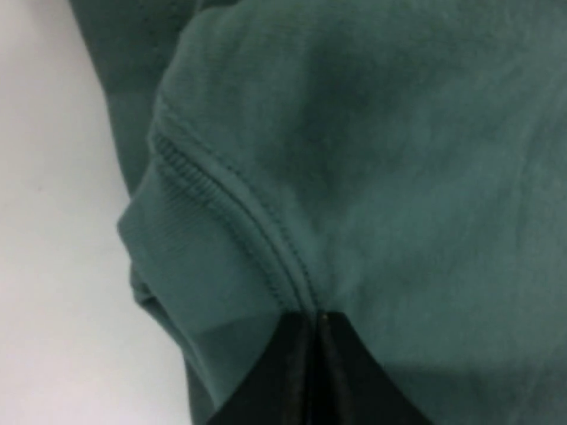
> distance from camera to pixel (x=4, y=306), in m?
Approx. 0.143 metres
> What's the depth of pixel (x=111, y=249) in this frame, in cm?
Approx. 13.8 centimetres
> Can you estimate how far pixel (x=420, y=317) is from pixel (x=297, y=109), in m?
Approx. 0.065 metres
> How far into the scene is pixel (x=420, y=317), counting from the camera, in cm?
Approx. 14.3 centimetres
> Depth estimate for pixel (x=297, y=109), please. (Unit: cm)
Approx. 12.4 centimetres
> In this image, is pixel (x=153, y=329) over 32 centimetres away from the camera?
No
